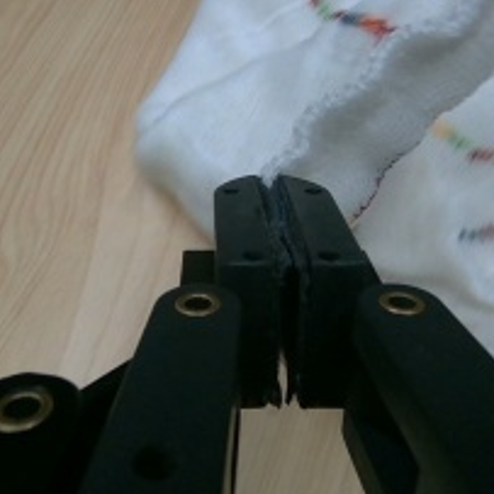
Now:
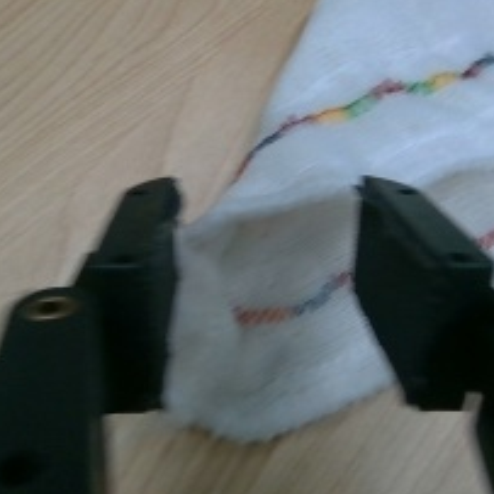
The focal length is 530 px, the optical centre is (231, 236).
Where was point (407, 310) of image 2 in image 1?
on the gripper
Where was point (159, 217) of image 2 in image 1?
on the gripper
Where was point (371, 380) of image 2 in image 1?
out of view
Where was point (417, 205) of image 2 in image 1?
on the gripper
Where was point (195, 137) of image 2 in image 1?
hidden
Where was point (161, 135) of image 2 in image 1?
out of view
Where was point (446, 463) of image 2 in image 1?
out of view
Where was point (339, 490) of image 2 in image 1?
out of view
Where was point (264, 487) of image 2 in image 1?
out of view
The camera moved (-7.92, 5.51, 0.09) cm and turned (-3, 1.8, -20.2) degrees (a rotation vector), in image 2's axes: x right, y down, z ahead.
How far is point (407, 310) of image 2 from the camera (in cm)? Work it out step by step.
Same point in image 1: it moves with the camera, so can't triangulate
Depth by eye ~ 8.6 cm
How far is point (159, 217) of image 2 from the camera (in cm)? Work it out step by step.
Same point in image 1: it moves with the camera, so can't triangulate
Depth by eye ~ 9.2 cm
